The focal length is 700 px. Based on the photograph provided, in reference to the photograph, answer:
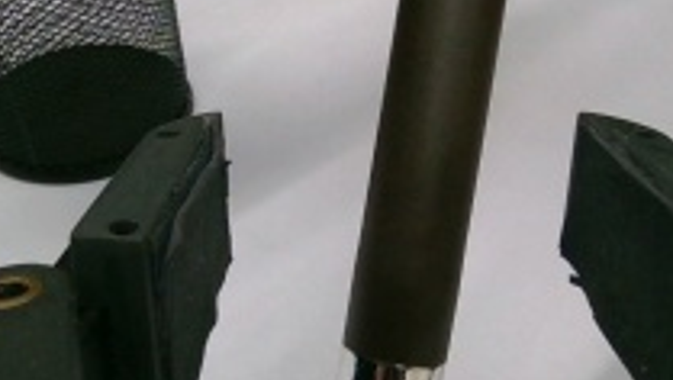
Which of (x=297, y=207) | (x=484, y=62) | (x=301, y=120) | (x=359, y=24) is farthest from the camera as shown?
(x=359, y=24)

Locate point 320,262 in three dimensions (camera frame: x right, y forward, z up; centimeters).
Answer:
(-0.5, 22.4, -2.3)

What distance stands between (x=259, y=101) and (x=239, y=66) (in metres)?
0.027

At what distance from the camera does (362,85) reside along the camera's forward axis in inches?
11.58

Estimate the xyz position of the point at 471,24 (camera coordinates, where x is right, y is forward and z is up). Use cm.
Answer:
(2.1, 10.5, 2.5)

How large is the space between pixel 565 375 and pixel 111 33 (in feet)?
0.560

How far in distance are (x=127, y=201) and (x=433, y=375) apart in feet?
0.190

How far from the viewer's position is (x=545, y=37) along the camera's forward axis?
1.066ft

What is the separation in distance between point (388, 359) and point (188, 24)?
0.827 ft

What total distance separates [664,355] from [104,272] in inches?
2.49

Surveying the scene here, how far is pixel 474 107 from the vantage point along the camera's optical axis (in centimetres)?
10.7

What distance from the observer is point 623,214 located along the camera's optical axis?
0.293 ft

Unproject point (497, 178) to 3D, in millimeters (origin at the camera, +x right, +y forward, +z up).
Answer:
(59, 254, 4)

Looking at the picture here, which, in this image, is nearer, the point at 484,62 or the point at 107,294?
the point at 107,294

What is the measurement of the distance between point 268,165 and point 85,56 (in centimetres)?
7.3

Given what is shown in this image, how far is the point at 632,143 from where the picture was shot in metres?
0.094

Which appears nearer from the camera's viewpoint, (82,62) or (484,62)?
(484,62)

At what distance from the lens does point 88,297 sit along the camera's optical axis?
0.076m

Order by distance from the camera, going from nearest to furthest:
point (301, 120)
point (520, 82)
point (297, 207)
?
1. point (297, 207)
2. point (301, 120)
3. point (520, 82)

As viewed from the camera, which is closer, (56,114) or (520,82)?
(56,114)

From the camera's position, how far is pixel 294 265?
0.733ft

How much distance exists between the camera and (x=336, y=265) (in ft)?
0.734

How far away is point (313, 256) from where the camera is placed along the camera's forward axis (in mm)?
226
